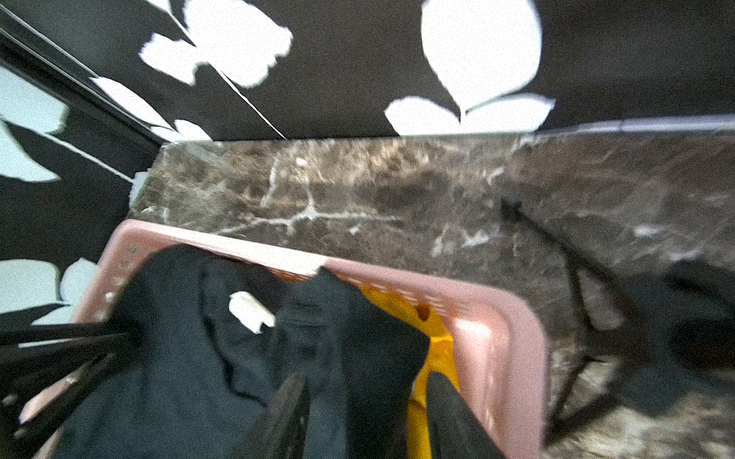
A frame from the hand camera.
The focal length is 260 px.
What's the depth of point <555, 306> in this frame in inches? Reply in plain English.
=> From the lens, point <555, 306> is about 6.5 inches away.
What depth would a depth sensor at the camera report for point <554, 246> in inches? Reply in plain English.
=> From the viewpoint of this photo, point <554, 246> is 7.0 inches away.
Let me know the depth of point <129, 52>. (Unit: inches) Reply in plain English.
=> In camera coordinates, point <129, 52> has a depth of 11.5 inches.
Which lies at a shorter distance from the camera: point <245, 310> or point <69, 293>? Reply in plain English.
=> In the depth comparison of point <245, 310> and point <69, 293>, the closer one is point <245, 310>.
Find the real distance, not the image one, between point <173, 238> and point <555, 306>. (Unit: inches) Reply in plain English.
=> The distance separating point <173, 238> and point <555, 306> is roughly 11.7 inches.
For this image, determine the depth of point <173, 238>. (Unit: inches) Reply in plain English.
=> Looking through the camera, point <173, 238> is about 8.8 inches away.
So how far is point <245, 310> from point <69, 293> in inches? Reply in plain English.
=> Measured point to point, point <245, 310> and point <69, 293> are 17.1 inches apart.
